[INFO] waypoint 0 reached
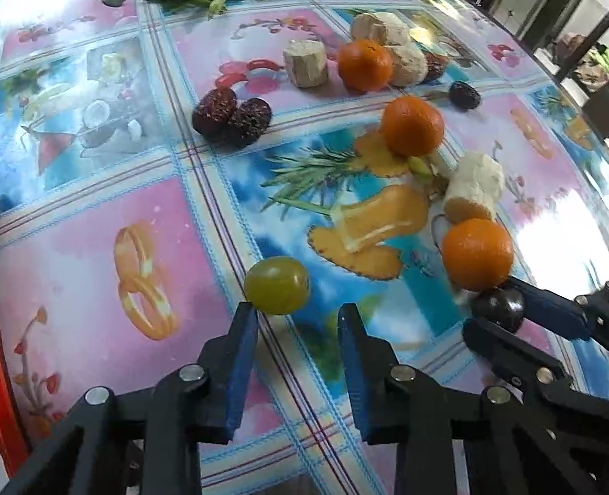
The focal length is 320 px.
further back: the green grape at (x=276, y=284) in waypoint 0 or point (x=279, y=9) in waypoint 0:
point (x=279, y=9) in waypoint 0
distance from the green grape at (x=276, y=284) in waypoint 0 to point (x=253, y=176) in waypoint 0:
6 centimeters
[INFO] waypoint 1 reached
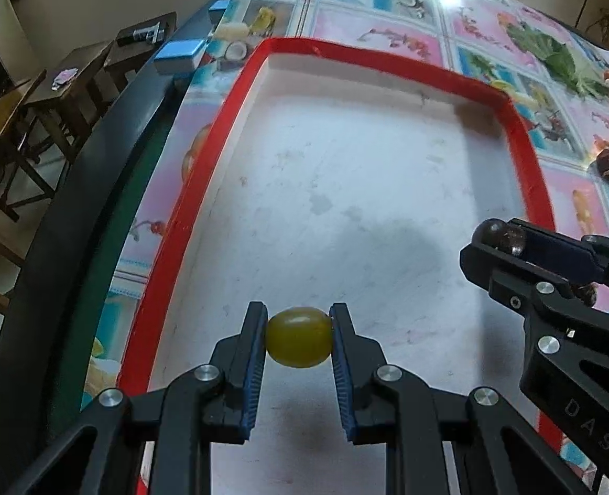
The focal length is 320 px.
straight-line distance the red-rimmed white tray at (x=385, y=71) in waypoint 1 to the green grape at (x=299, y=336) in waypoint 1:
20 centimeters
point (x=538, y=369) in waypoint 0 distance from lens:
10 centimeters
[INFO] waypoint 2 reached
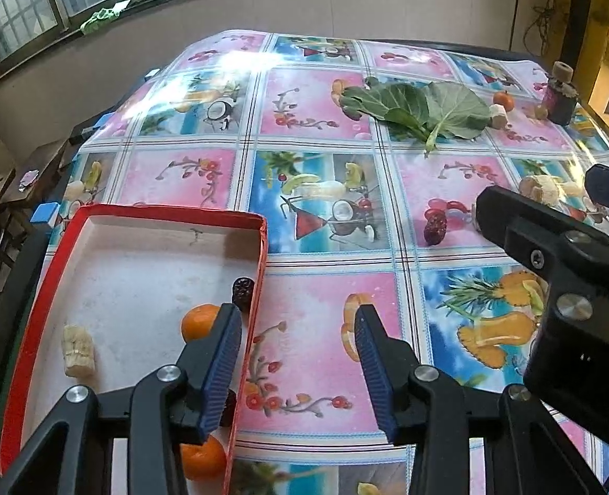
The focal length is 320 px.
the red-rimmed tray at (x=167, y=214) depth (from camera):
26 centimeters
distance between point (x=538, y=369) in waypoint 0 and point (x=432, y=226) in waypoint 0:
9 centimeters
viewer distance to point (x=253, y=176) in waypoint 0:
15 centimeters
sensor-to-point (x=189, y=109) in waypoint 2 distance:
34 centimeters
